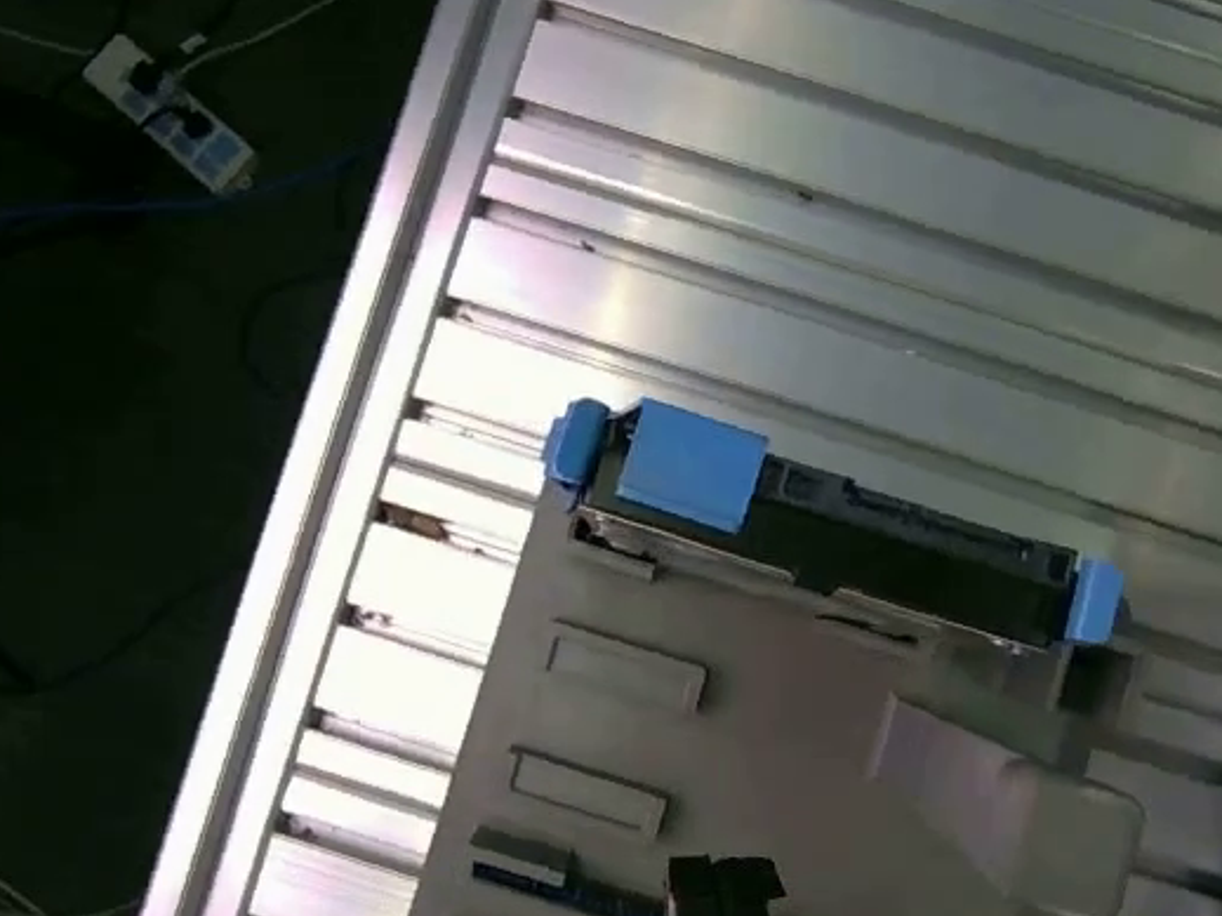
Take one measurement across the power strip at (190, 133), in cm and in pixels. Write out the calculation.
Real size ≈ 24.6 cm
Opposite edges: (101, 53), (248, 185)
Size in pixels = √((248 - 101)² + (185 - 53)²) = 198 px
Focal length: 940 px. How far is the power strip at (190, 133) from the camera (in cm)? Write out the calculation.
Distance = focal length · real size / size in pixels = 940 · 24.6 / 198 = 116.8 cm
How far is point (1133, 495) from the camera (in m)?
0.345
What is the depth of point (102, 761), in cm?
116.5
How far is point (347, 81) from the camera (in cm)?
119.1
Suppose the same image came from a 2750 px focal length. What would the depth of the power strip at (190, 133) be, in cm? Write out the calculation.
Distance = focal length · real size / size in pixels = 2750 · 24.6 / 198 = 341.7 cm
